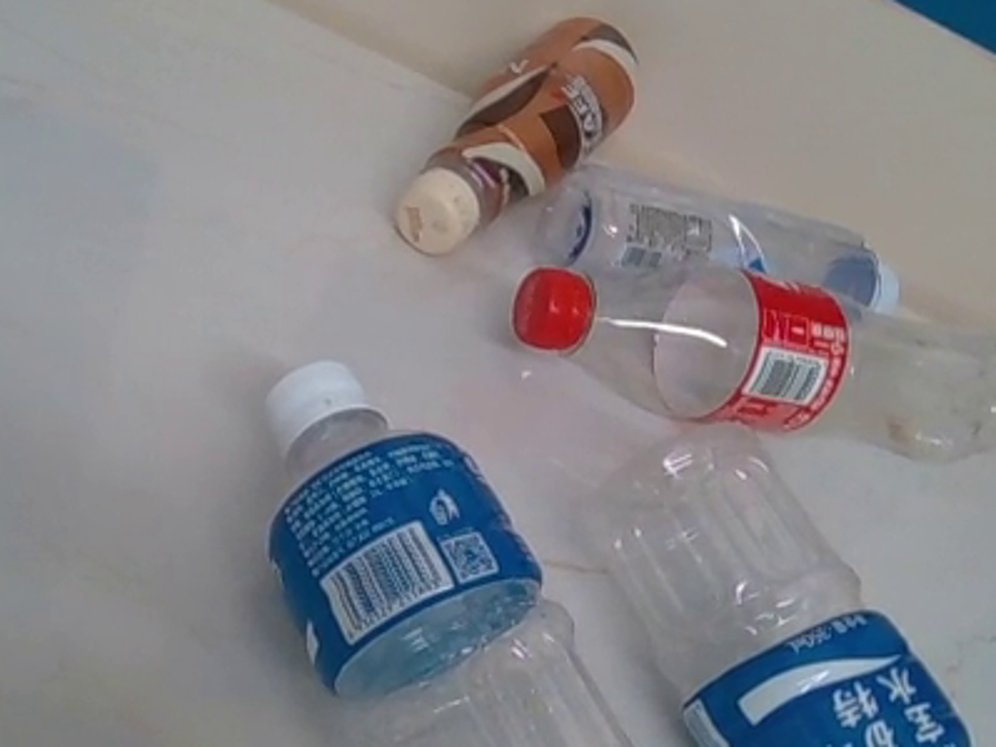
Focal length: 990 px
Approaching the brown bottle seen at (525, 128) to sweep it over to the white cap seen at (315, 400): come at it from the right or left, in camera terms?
right
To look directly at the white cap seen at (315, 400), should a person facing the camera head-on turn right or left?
right
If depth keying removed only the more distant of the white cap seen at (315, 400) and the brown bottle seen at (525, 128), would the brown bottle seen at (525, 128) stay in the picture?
no
